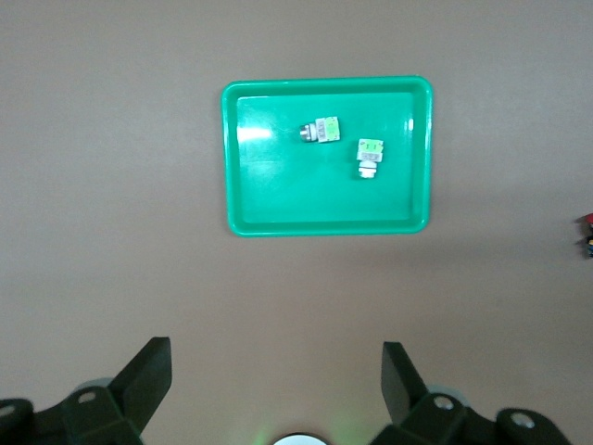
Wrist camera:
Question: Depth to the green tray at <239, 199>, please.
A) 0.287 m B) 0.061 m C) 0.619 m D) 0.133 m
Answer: C)

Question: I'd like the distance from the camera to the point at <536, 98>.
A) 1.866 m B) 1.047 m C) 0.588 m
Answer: C)

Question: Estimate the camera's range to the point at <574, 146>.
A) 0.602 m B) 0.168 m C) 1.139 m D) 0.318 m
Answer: A)

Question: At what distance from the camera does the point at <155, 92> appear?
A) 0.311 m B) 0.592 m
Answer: B)

